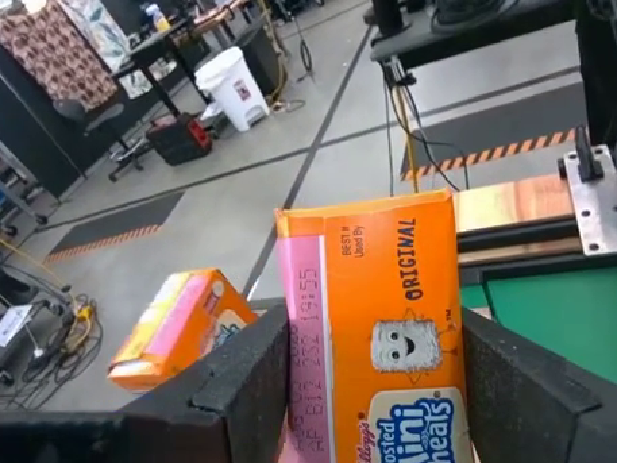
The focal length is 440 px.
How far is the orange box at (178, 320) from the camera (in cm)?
23.9
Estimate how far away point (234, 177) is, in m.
3.239
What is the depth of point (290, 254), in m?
0.095
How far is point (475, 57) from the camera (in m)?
2.982
